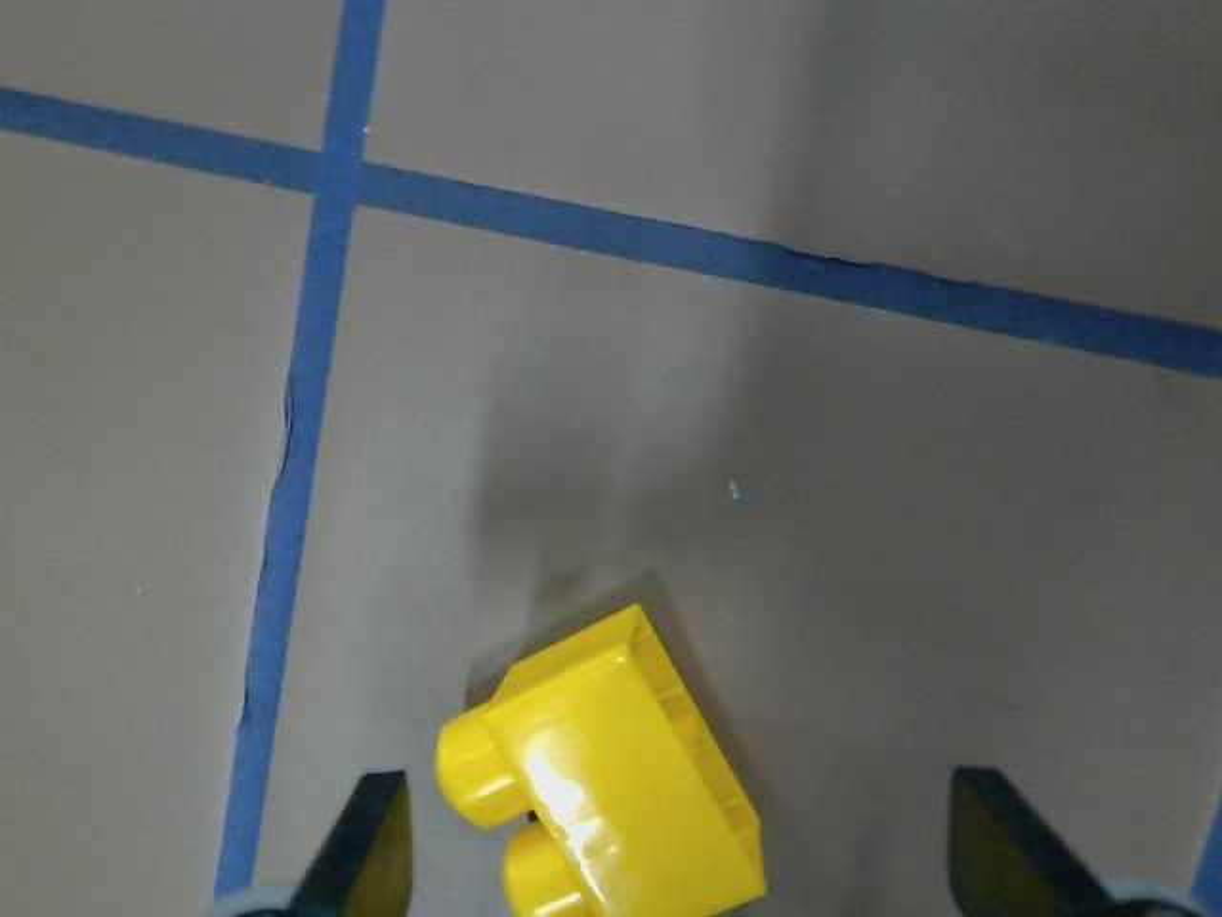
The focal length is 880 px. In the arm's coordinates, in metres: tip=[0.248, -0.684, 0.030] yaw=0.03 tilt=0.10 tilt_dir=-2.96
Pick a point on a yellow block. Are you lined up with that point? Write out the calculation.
Yellow block: pixel (600, 784)
Where the gripper would land: (685, 755)
Offset right in the image ≈ -0.017 m
Offset up in the image ≈ -0.006 m
Image right, in the arm's axes = (cos(yaw), sin(yaw)) = (cos(0.03), sin(0.03)) = (1.000, 0.030)
Image up, in the arm's axes = (-sin(yaw), cos(yaw)) = (-0.030, 1.000)
Move = offset right × image right + offset up × image up = -0.017 × (1.000, 0.030) + (-0.006) × (-0.030, 1.000) = (-0.017, -0.007) m
Goal = tip + move = (0.248, -0.684) + (-0.017, -0.007) = (0.231, -0.691) m
Length of the move = √((-0.017)² + (-0.007)²) = 0.018 m
Lined up (within 0.02 m)? 0.018 < 0.02, so yes
